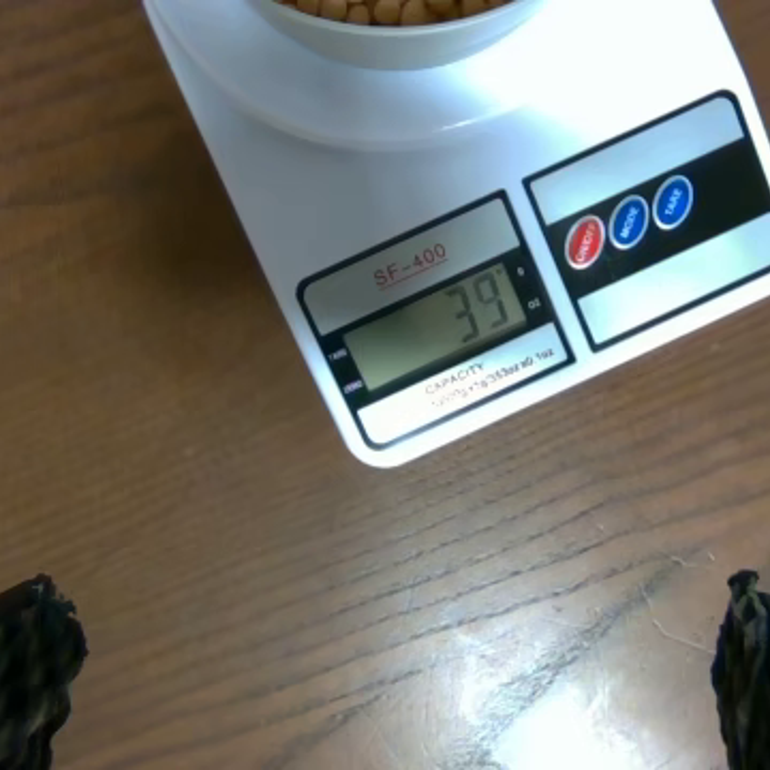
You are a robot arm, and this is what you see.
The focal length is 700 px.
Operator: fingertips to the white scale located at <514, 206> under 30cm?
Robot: Yes
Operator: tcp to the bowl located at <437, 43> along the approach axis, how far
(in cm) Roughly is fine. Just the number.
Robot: 10
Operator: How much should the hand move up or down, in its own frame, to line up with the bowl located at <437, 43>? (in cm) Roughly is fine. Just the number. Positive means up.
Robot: 7
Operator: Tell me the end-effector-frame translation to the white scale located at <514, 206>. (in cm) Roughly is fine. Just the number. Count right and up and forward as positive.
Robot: [3, 3, 13]
